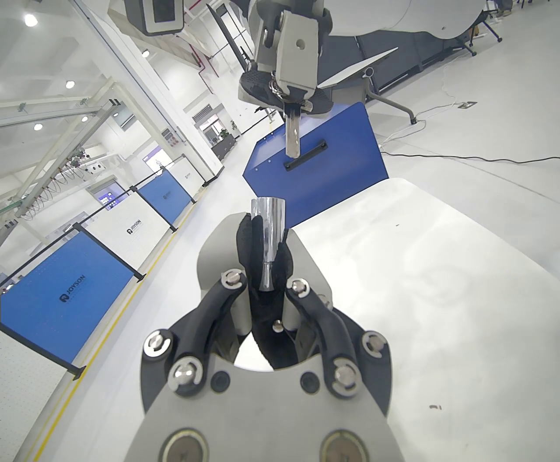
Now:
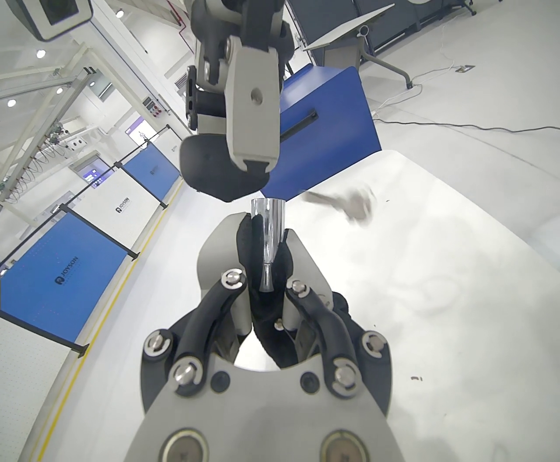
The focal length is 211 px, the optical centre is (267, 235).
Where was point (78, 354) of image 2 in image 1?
[74, 376]
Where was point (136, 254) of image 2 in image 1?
[142, 276]
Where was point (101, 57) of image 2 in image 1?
[126, 91]
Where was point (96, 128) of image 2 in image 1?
[116, 154]
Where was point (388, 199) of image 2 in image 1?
[397, 224]
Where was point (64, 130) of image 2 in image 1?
[85, 155]
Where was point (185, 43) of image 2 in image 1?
[204, 83]
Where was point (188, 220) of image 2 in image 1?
[196, 243]
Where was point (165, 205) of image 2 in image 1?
[175, 229]
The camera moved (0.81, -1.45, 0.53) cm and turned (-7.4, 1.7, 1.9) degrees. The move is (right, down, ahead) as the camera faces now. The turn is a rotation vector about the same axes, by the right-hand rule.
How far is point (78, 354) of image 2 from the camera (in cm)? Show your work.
In image 1: (74, 376)
Lens distortion: too large to triangulate
Depth ≈ 219.5 cm
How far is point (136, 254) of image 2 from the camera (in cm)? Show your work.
In image 1: (142, 276)
Lens distortion: small
Without the rotation = (142, 276) rotated by (7.4, -1.7, -1.9) degrees = (137, 253)
Disparity in x = 137 - 136 = 1 px, too small to triangulate
Depth ≈ 330.4 cm
